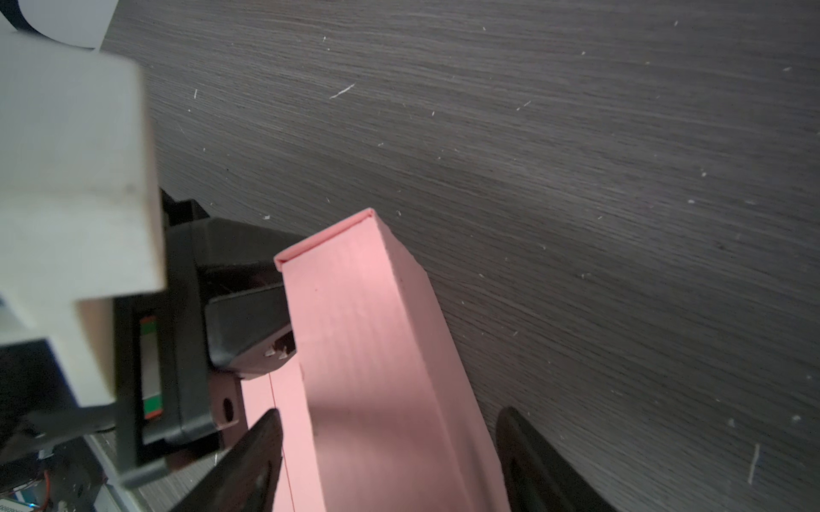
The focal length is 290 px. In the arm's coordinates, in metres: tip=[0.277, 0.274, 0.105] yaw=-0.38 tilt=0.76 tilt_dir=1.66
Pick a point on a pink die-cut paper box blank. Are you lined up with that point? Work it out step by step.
Pink die-cut paper box blank: at (388, 443)
Spot straight below the gripper: (388, 422)
Offset right in the picture ~ 0.007 m
Offset up in the picture ~ -0.001 m
Picture right, in the arm's axes = (cos(yaw), sin(yaw)) = (cos(-0.38), sin(-0.38)) = (0.929, -0.371)
Picture up, in the arm's axes = (-sin(yaw), cos(yaw)) = (0.371, 0.929)
Move = offset right * picture right + offset up * picture up = 0.007 * (0.929, -0.371) + (-0.001) * (0.371, 0.929) = (0.006, -0.004) m
Goal = tip + move = (0.277, 0.274) + (0.006, -0.004) = (0.283, 0.270) m
Distance to move = sqrt(0.006**2 + (-0.004)**2) = 0.007 m
Lined up (within 0.02 m)? 0.007 < 0.02, so yes
